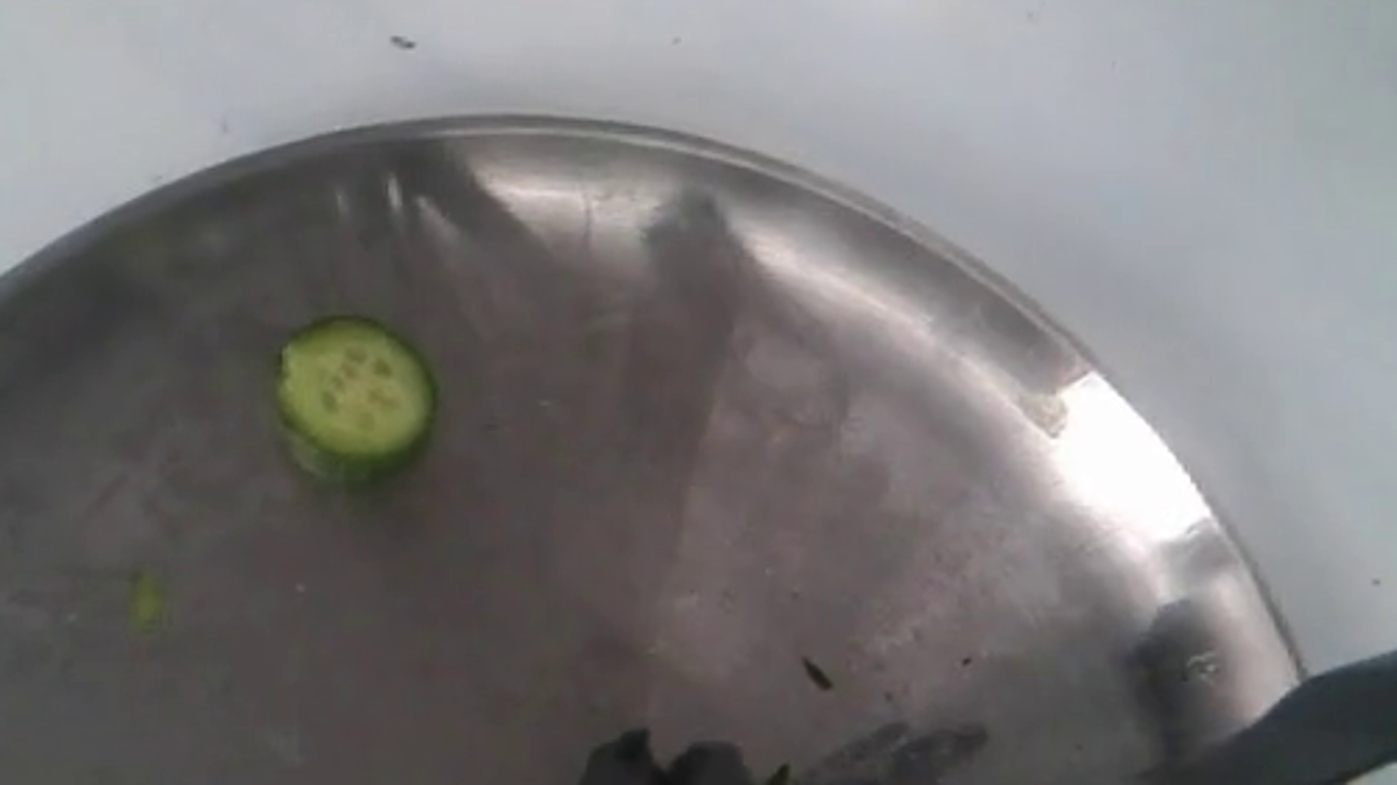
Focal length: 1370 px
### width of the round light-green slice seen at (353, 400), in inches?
1.0in

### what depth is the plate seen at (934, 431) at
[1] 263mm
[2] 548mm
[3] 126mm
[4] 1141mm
[1] 263mm

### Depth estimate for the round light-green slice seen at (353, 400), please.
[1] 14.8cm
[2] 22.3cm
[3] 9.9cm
[2] 22.3cm

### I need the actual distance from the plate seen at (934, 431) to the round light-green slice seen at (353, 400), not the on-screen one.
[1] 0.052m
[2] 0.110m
[2] 0.110m

